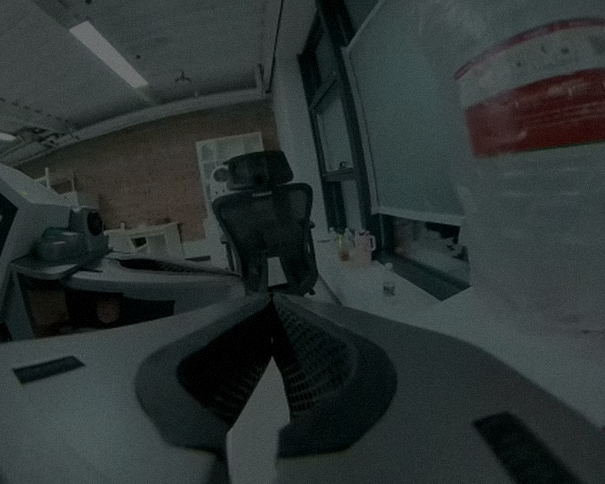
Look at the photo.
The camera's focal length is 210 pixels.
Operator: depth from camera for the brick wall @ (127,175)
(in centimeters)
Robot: About 288 centimetres from the camera.
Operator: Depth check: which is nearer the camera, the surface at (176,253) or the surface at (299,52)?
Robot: The surface at (299,52).
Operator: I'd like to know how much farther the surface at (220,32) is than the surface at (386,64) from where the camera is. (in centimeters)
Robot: Something like 60 centimetres.
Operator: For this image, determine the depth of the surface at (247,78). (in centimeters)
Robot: 274 centimetres.
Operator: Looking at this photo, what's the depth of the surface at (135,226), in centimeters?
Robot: The surface at (135,226) sits about 311 centimetres away.
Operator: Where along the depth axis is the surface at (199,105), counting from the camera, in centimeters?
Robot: Estimated at 272 centimetres.
